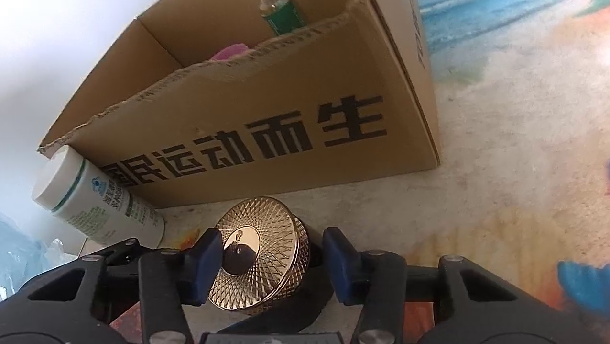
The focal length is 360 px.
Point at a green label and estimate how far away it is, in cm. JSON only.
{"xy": [284, 19], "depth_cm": 30.4}
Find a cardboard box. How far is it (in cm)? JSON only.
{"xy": [329, 102], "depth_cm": 14.8}
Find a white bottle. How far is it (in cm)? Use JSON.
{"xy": [72, 188], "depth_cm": 21.4}
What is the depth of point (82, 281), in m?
0.074
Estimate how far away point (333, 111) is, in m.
0.152
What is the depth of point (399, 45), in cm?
13.1
